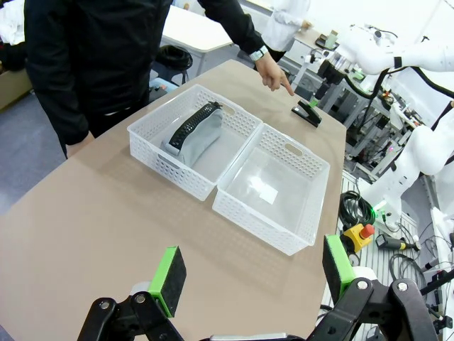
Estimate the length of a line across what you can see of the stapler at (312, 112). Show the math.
Real size ~ 10.6 cm
Edges: (298, 102), (321, 118)
Size in pixels = sqrt((321 - 298)**2 + (118 - 102)**2) = 28 px
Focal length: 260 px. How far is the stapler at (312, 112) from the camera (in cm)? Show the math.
Distance from the camera = focal length * real size / size in pixels = 260 * 10.6 / 28 = 98.4 cm
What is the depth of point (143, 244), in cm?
41.9
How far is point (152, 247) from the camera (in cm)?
42.2
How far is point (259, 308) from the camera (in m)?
0.413
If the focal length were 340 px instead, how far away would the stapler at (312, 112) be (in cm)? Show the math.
Distance from the camera = focal length * real size / size in pixels = 340 * 10.6 / 28 = 128.7 cm
